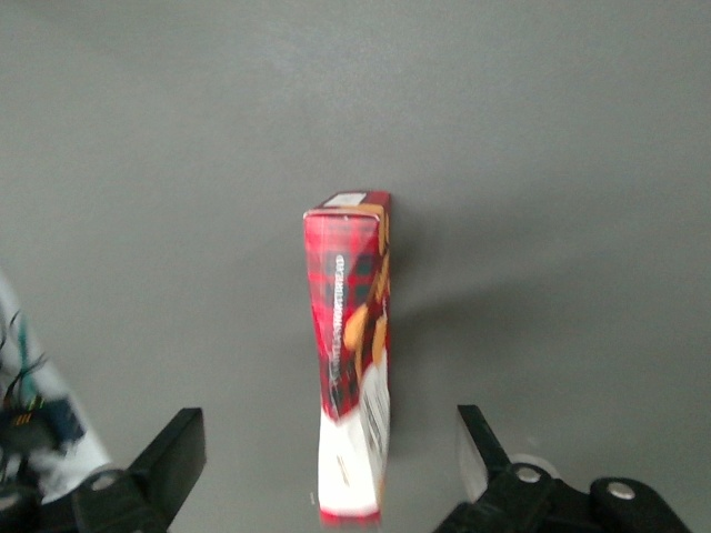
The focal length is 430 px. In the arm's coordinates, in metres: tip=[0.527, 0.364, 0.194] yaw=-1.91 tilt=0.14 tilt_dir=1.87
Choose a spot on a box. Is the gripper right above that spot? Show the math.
Box: pixel (354, 332)
Going straight down, the gripper lands at: (352, 327)
Offset right in the picture ≈ 0.001 m
Offset up in the picture ≈ -0.004 m
Picture right, in the arm's axes = (cos(yaw), sin(yaw)) = (cos(-1.91), sin(-1.91)) = (-0.333, -0.943)
Picture up, in the arm's axes = (-sin(yaw), cos(yaw)) = (0.943, -0.333)
Move = offset right × picture right + offset up × picture up = 0.001 × (-0.333, -0.943) + (-0.004) × (0.943, -0.333) = (-0.004, 0.000) m
Goal = tip + move = (0.527, 0.364) + (-0.004, 0.000) = (0.523, 0.364) m
Length of the move = √((-0.004)² + 0.000²) = 0.004 m
Lined up (within 0.02 m)? 0.004 < 0.02, so yes
